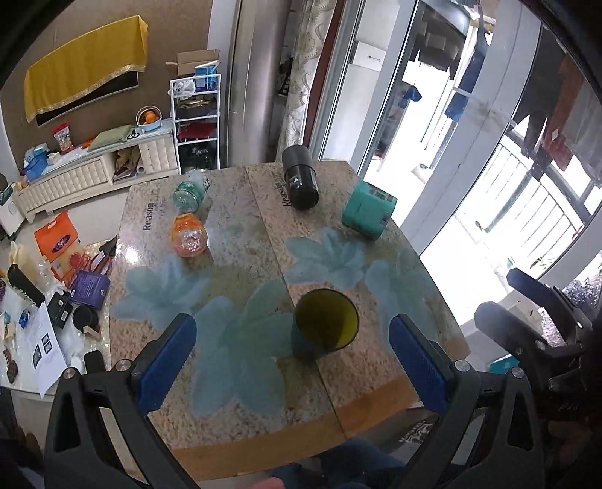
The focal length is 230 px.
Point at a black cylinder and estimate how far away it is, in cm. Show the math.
Position in the image: (297, 163)
Opposite edges: (285, 180), (315, 174)
Size in the image = sqrt((315 - 285)^2 + (180 - 174)^2) = 31 px
True size ≈ 6.9 cm
Depth = focal length * true size / size in the image = 230 * 6.9 / 31 = 51.2 cm
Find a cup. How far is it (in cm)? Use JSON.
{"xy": [327, 318], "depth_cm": 30.0}
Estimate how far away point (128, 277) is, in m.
0.341
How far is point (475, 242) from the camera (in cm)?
188.2
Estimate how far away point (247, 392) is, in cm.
27.5
